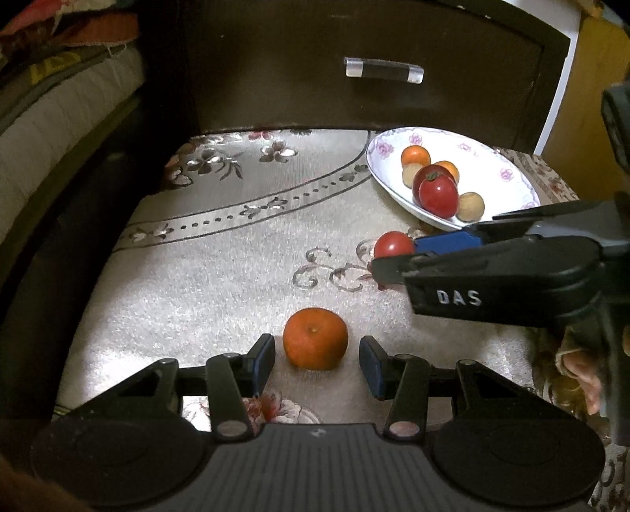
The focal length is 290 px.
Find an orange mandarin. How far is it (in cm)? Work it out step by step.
Position in the image: (315, 339)
Endpoints: (282, 339), (348, 339)
Span in pixels = 348 - 282 = 66 px
Actual span ~ 3.4 cm
Distance = focal length * actual span / span in pixels = 290 * 3.4 / 66 = 14.9 cm
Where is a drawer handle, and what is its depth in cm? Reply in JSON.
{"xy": [384, 72], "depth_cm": 25.8}
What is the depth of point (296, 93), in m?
0.292
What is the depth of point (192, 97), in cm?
28.2
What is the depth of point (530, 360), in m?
0.157
